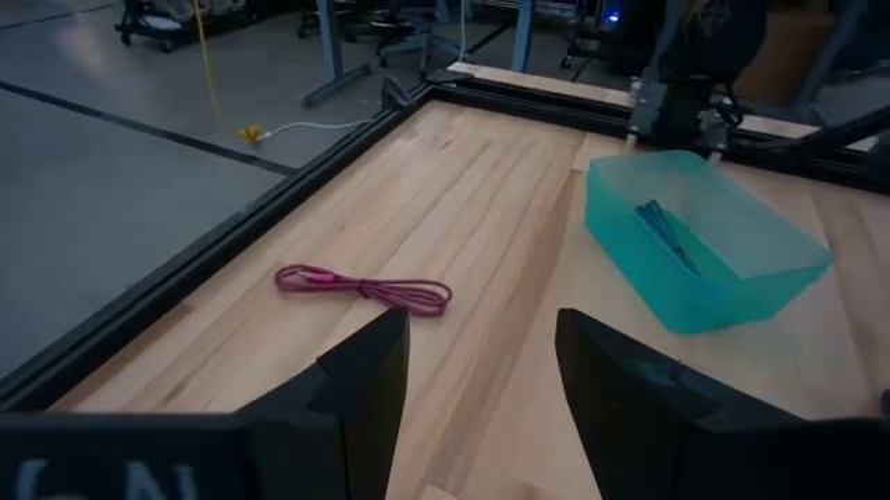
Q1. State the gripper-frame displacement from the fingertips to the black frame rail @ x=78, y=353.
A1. Left: 27.4 centimeters, then down: 12.0 centimeters, then forward: 17.6 centimeters

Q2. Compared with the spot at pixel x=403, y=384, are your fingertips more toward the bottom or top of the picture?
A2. Top

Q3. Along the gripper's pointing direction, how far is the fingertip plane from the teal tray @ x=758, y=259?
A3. Around 28.2 centimeters

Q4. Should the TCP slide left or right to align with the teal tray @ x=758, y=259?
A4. Right

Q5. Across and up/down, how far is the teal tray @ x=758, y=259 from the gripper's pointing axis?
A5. Right: 26.9 centimeters, then down: 8.7 centimeters

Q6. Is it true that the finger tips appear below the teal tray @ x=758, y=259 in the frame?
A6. Yes

